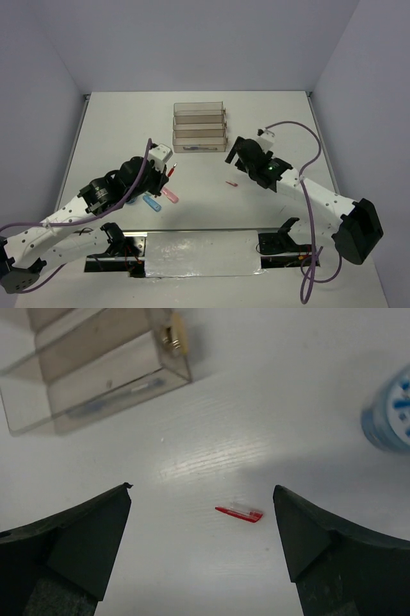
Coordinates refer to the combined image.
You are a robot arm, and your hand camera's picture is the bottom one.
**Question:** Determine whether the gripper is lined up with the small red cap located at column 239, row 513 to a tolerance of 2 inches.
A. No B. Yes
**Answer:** A

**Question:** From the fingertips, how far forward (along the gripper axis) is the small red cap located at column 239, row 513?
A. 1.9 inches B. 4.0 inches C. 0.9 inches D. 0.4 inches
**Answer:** A

